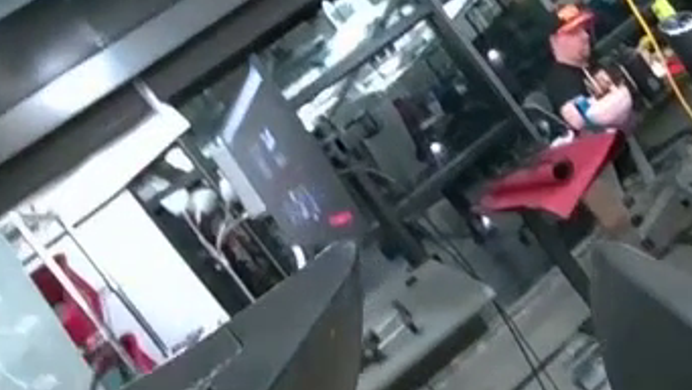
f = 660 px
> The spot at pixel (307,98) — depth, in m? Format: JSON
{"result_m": 3.61}
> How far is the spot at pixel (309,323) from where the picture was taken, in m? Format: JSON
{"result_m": 0.07}
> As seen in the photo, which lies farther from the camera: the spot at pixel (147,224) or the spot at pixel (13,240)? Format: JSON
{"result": "spot at pixel (147,224)"}
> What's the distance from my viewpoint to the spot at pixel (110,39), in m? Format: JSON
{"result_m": 3.38}
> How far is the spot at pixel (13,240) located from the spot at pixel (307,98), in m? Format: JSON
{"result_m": 1.77}
